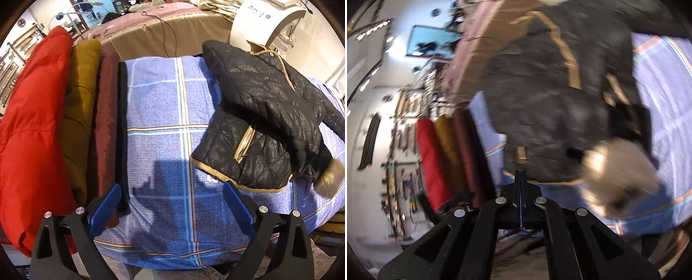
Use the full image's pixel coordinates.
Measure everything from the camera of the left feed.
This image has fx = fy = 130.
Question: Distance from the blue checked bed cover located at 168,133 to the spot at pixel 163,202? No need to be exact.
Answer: It's about 15 cm.

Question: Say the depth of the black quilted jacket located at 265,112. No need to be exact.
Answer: Somewhere near 19 cm.

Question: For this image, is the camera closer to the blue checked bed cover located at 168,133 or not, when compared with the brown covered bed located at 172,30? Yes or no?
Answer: yes

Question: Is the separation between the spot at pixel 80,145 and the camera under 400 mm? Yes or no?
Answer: yes

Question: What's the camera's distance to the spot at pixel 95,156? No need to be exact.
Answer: Depth: 21 cm.

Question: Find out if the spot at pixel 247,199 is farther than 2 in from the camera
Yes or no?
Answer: yes

